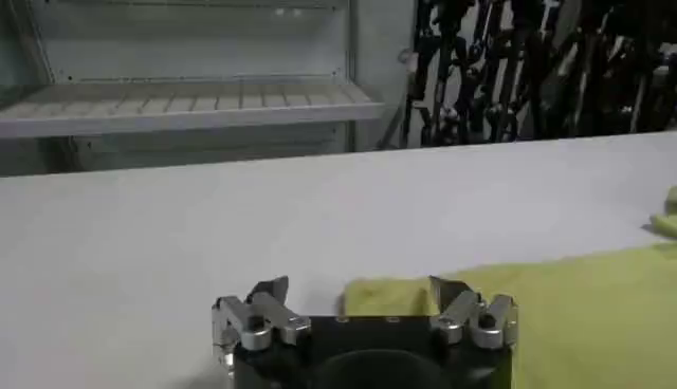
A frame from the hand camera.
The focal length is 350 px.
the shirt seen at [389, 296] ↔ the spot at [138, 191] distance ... 27.5cm
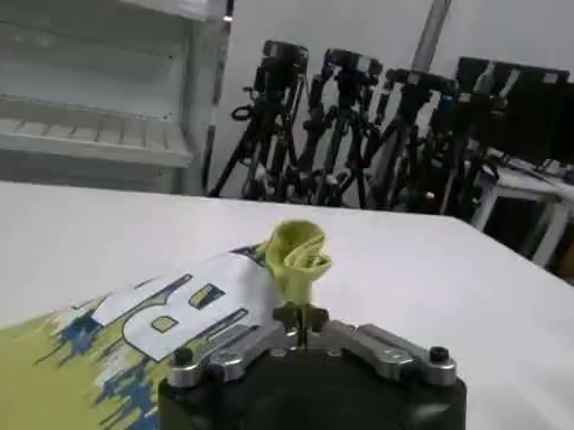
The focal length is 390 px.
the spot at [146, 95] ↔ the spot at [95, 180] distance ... 33.1cm
